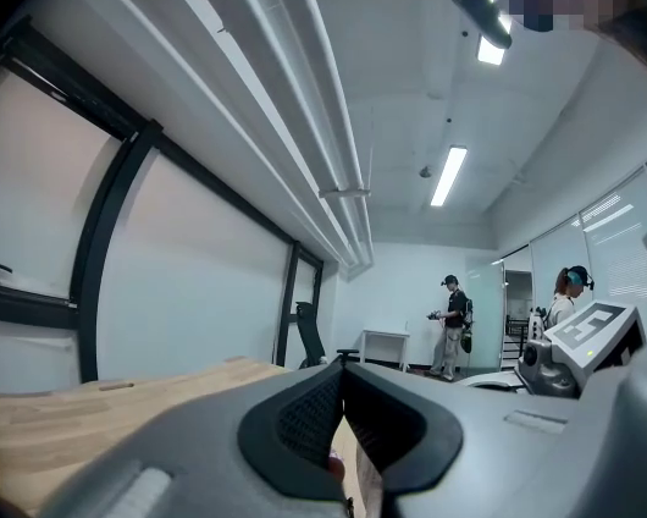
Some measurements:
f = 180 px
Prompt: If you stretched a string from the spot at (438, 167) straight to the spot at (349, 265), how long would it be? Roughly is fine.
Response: 94in

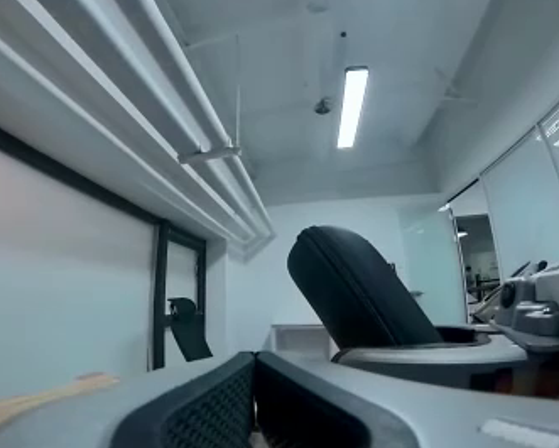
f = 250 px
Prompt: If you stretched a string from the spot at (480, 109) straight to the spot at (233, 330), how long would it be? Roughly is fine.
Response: 157in

